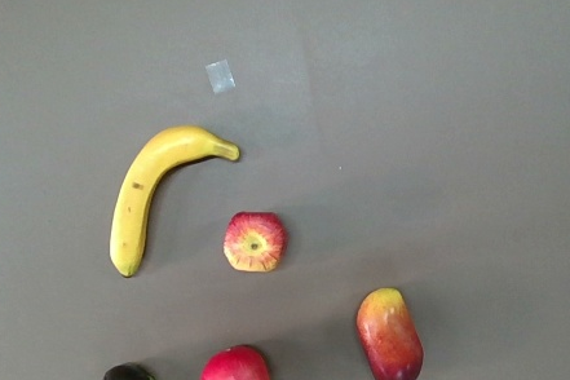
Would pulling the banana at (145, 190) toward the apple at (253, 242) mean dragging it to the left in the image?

no

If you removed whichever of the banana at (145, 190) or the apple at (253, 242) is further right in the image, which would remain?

the banana

